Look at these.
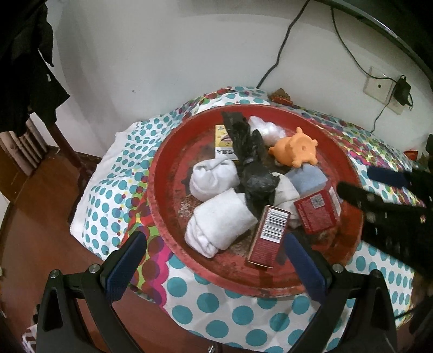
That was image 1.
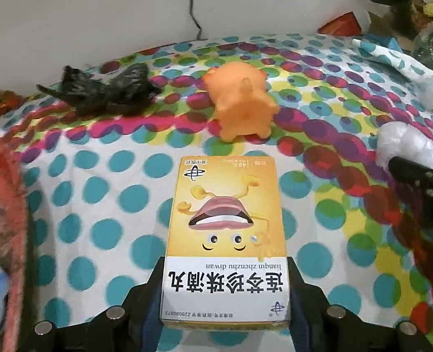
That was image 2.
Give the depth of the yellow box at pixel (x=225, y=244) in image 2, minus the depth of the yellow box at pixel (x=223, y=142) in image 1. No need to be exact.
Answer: -14 centimeters
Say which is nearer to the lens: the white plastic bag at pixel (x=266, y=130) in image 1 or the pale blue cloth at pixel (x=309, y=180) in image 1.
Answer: the pale blue cloth
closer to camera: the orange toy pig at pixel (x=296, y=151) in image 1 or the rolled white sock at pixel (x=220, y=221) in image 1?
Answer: the rolled white sock
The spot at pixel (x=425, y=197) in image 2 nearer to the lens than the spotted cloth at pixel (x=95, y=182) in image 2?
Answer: yep
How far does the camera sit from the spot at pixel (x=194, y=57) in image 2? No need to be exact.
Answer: 30 centimeters
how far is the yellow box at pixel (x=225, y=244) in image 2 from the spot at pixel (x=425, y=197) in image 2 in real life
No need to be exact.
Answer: 15 centimeters
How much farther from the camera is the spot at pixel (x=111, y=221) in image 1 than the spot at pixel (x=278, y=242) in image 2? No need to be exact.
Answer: 23 centimeters
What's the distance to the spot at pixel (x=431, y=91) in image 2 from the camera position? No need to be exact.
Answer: 22 centimeters
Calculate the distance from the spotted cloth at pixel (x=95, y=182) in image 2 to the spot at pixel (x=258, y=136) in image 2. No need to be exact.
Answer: 14 centimeters
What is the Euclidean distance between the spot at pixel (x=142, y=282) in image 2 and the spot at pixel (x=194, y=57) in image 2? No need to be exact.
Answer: 27 centimeters
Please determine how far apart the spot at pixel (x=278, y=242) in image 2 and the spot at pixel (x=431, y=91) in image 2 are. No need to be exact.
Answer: 30 centimeters
